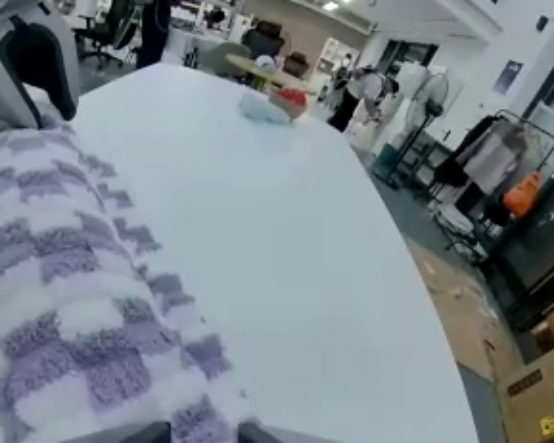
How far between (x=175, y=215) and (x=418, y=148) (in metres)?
5.559

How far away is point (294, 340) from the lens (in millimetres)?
237

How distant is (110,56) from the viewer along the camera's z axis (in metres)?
3.984

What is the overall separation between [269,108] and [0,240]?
70.1 centimetres

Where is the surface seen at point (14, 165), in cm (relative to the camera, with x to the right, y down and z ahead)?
(-17.1, -4.7, 14.7)

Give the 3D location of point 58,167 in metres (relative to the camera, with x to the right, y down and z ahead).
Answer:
(-0.144, -0.043, 0.163)

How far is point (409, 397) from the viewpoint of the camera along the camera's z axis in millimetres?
255

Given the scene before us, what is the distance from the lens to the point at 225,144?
0.493 meters

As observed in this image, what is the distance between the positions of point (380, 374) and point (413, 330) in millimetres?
109

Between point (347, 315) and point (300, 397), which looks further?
point (347, 315)

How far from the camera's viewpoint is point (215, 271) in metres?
0.253

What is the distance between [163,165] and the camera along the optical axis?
35.3 cm

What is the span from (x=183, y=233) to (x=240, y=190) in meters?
0.134

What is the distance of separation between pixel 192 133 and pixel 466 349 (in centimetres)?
277.2

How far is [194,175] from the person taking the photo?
36.6cm

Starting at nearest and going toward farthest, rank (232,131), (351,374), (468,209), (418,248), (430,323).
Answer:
(351,374), (430,323), (232,131), (418,248), (468,209)

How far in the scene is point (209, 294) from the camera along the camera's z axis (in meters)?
0.230

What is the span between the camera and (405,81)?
5.015 metres

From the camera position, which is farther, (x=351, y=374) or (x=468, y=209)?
(x=468, y=209)

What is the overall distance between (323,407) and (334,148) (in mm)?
704

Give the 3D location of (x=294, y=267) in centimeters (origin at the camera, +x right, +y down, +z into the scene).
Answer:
(1.9, 4.9, 31.4)

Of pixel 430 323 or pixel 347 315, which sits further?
pixel 430 323

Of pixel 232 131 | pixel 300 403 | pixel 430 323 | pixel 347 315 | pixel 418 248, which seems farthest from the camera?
pixel 418 248
